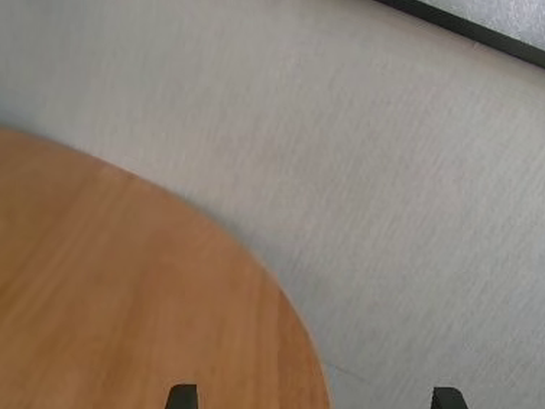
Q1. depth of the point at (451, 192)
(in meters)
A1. About 0.522 m

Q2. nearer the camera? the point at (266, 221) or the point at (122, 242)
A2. The point at (122, 242)

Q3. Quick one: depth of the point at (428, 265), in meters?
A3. About 0.549 m

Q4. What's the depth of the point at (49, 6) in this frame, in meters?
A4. About 0.569 m

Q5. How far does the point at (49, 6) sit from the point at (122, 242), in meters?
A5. About 0.257 m

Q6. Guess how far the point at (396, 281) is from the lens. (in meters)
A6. About 0.563 m

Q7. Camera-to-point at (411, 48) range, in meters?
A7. About 0.493 m

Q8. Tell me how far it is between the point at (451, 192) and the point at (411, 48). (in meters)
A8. About 0.133 m

